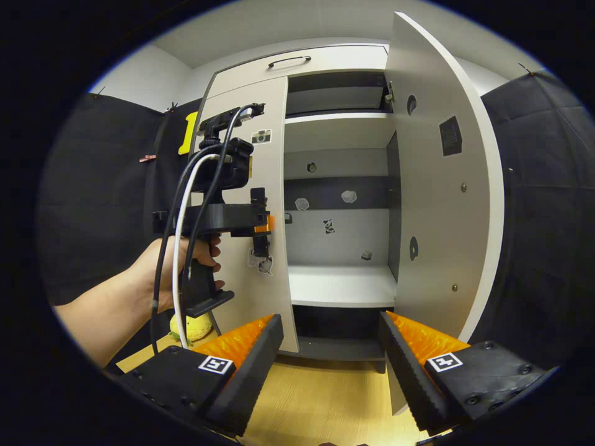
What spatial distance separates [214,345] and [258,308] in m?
0.396

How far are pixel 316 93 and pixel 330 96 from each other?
0.053 m

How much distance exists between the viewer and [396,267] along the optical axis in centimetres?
51.4

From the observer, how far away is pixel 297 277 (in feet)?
2.001

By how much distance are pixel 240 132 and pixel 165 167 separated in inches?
24.92

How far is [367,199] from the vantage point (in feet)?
2.147

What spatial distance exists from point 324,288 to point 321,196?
362 millimetres

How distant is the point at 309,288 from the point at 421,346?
45.6 centimetres

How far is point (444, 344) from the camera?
71 millimetres

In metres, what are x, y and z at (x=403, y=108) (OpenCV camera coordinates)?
(0.192, -0.257, 0.283)

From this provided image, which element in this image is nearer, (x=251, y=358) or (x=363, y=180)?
(x=251, y=358)

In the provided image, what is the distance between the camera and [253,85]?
0.405 m

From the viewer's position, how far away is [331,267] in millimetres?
675

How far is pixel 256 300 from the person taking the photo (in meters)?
0.457

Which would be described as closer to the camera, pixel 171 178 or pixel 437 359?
pixel 437 359

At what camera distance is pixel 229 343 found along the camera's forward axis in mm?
104

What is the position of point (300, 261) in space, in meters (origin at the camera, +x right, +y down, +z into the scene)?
(0.011, 0.163, 0.738)

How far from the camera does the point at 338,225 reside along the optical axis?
2.266 feet

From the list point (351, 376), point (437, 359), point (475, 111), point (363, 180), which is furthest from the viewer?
point (363, 180)

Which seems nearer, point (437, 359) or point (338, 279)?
point (437, 359)

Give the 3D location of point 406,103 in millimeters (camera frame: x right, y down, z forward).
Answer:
(185, -250, 256)

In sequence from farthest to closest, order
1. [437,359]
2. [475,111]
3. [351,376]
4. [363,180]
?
[363,180] → [351,376] → [475,111] → [437,359]

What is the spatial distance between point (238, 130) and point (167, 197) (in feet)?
2.051
